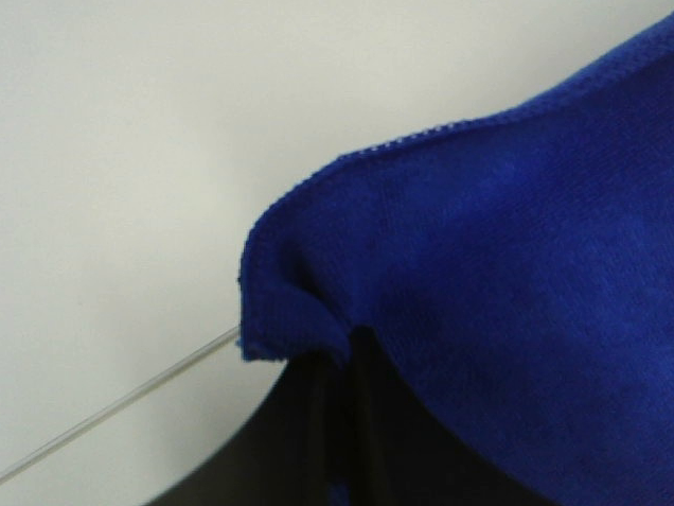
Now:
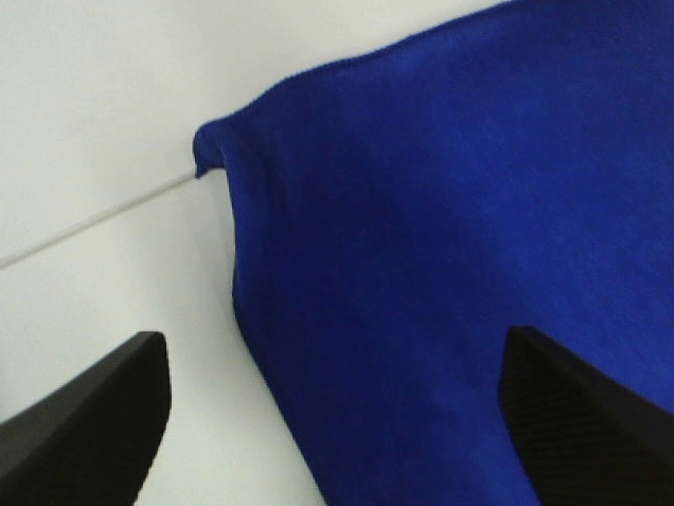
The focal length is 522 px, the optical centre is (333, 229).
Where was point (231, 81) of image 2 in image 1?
[239, 243]
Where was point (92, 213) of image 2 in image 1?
[72, 428]
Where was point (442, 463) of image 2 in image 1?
out of view
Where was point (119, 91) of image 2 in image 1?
[113, 271]
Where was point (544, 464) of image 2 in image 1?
on the gripper
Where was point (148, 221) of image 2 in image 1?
[138, 433]
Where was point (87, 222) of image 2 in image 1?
[65, 440]
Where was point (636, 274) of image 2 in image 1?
out of view
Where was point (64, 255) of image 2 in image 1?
[35, 487]
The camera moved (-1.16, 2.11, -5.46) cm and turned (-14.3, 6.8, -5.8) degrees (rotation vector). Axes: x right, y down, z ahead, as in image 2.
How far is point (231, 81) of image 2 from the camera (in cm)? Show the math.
Match in image 1: (239, 243)
Lens distortion: small
With the camera's turn undone = (239, 243) rotated by (14.3, -6.8, 5.8) degrees = (175, 96)
Parallax in x = 175 - 231 = -56 px
Pixels from centre = 175 - 333 = -158 px
Depth = (focal length * move right - pixels from centre * move ahead) / parallax = (522 * (-1.16) - (-158) * (-5.46)) / (-56) = (-605.52 - 862.68) / (-56) = -1468.2 / (-56) = 26.2 cm
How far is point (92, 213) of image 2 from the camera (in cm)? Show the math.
Match in image 1: (72, 428)
Lens distortion: small
With the camera's turn undone = (72, 428) rotated by (14.3, -6.8, 5.8) degrees = (-6, 268)
Parallax in x = -6 - 92 = -98 px
Pixels from centre = -6 - 333 = -339 px
Depth = (focal length * move right - pixels from centre * move ahead) / parallax = (522 * (-1.16) - (-339) * (-5.46)) / (-98) = (-605.52 - 1850.94) / (-98) = -2456.46 / (-98) = 25.1 cm
